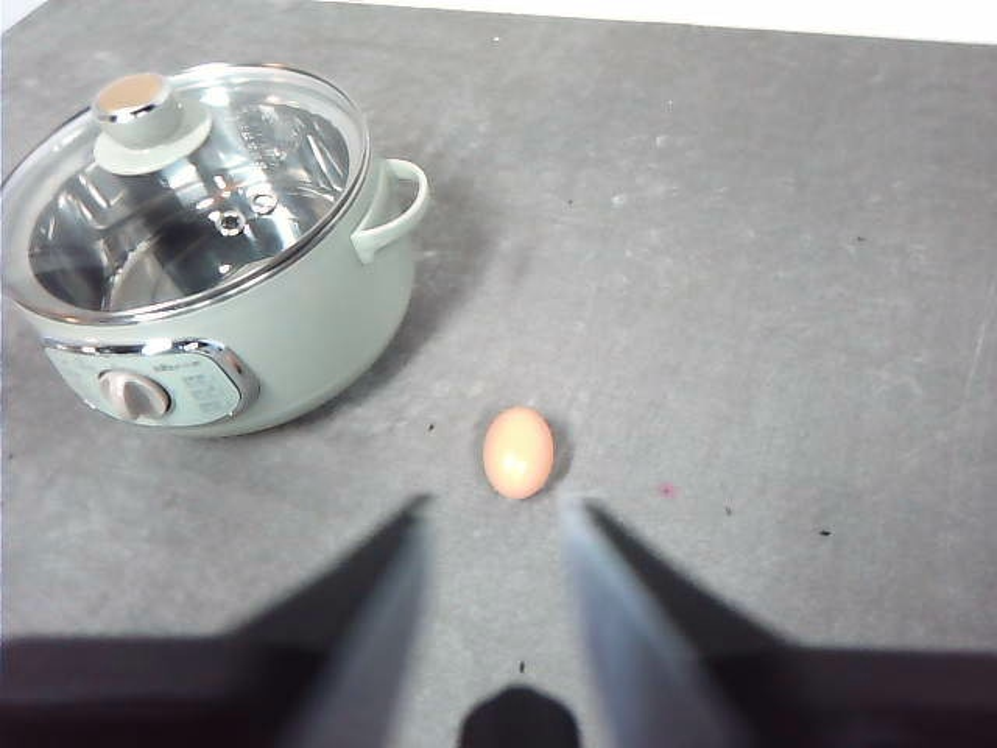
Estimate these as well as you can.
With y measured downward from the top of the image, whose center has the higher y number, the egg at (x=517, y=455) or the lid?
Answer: the egg
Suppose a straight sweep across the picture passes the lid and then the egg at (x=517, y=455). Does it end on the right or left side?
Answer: right
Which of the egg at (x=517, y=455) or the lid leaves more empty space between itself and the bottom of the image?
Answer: the lid
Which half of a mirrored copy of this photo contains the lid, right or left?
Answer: right
